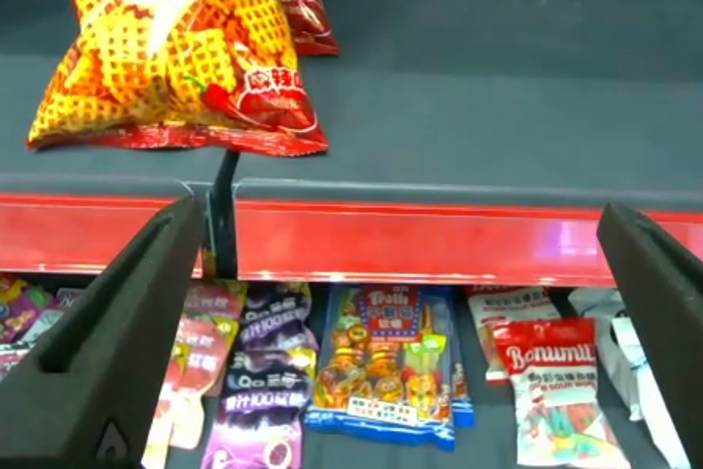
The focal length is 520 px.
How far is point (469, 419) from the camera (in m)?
0.493
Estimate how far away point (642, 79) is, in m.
0.299
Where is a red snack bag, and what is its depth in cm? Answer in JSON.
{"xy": [546, 347], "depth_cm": 52.4}
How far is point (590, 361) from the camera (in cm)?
51.6
